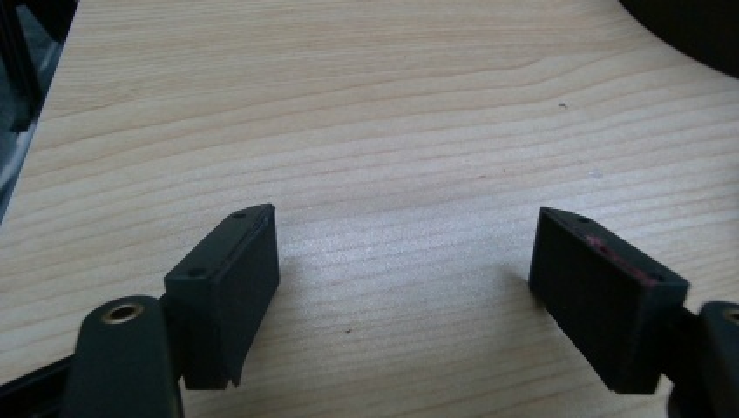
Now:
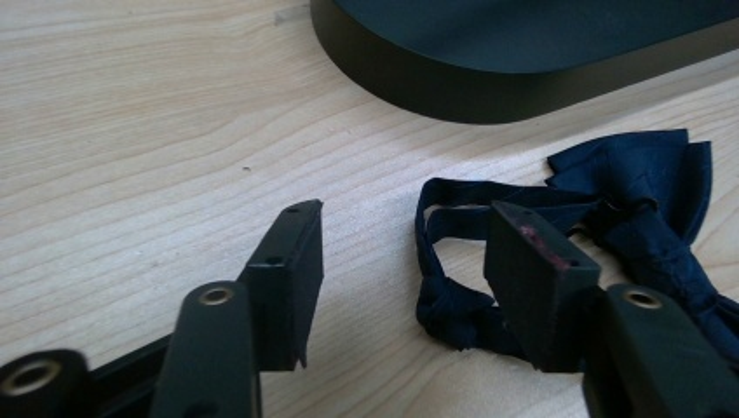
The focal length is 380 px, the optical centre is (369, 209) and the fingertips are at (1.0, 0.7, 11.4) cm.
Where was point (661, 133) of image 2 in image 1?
out of view
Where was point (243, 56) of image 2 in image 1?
[541, 5]
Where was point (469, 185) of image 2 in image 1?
out of view
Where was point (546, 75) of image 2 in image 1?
out of view
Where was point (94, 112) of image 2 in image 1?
[406, 33]
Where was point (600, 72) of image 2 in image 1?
out of view
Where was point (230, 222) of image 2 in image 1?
[554, 151]
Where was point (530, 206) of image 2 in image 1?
out of view
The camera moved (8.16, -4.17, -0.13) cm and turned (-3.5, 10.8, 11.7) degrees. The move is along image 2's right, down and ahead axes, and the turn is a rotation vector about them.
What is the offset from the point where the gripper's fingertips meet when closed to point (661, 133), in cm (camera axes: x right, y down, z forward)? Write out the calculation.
In image 1: out of view, so can't triangulate
Depth ≈ 15.9 cm
Right of the camera ≈ 12.4 cm
Down from the camera ≈ -3.2 cm
From the fingertips = (right, down, depth) − fingertips = (12.4, -3.2, 15.9) − (1.0, 0.7, 11.4) = (11.4, -3.9, 4.5) cm
Between the fingers? no
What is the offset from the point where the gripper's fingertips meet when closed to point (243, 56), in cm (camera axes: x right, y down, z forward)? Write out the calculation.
In image 1: (541, 5)
Lens distortion: small
With the camera's turn undone = (541, 5) rotated by (3.5, -10.8, -11.7) degrees = (420, -37)
Shift in x = 420 − 243 = 177 px
Pixels from centre = 420 − 369 = 51 px
Depth = (focal length × move right − pixels from centre × move ahead) / shift = (380 × 8.16 − 51 × (-0.13)) / 177 = (3100.8 − (-6.63)) / 177 = 3107.43 / 177 = 17.6 cm
Right of the camera = (x − centre x) × depth / focal length = (243 − 369) × 17.6 / 380 = -5.8 cm
Down from the camera = (y − centre y) × depth / focal length = (56 − 209) × 17.6 / 380 = -7.1 cm
From the fingertips = (right, down, depth) − fingertips = (-5.8, -7.1, 17.6) − (1.0, 0.7, 11.4) = (-6.8, -7.8, 6.2) cm
Between the fingers? no
